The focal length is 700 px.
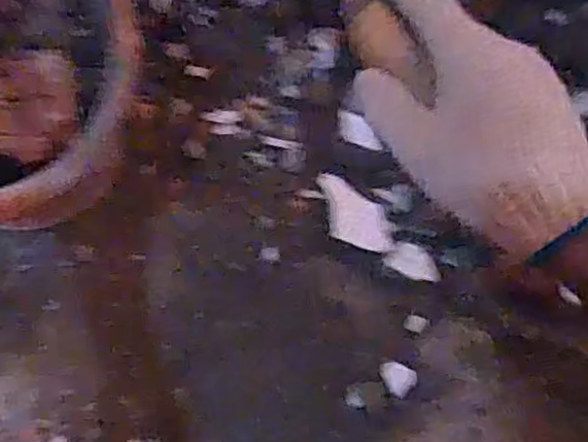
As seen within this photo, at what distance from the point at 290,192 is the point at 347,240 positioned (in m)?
0.063

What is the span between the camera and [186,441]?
56.7cm

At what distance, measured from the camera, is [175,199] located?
1.939 feet

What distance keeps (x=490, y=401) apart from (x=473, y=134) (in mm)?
277

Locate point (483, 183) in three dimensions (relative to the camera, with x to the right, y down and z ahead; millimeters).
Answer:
(94, -18, 355)

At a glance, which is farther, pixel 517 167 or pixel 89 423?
pixel 89 423

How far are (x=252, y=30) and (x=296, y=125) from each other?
3.76 inches

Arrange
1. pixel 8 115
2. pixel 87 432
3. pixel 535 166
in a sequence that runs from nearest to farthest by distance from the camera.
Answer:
pixel 535 166 → pixel 8 115 → pixel 87 432

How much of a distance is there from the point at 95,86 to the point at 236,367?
10.15 inches

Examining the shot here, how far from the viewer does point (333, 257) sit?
0.576 m

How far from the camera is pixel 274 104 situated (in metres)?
0.610

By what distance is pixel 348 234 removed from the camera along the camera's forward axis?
0.572 metres

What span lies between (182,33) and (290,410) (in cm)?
34.2

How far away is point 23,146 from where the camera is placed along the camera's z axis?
438mm

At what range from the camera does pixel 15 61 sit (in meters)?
0.428

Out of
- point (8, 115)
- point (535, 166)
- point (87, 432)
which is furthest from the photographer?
point (87, 432)

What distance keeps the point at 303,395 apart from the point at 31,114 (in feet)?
1.006

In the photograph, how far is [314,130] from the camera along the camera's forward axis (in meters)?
0.595

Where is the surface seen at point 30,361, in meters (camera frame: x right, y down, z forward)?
(-0.224, 0.119, 0.576)

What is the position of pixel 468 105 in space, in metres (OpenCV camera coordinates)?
(0.089, -0.059, 0.365)

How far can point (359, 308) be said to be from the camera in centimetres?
57.0

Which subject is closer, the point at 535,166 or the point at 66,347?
the point at 535,166
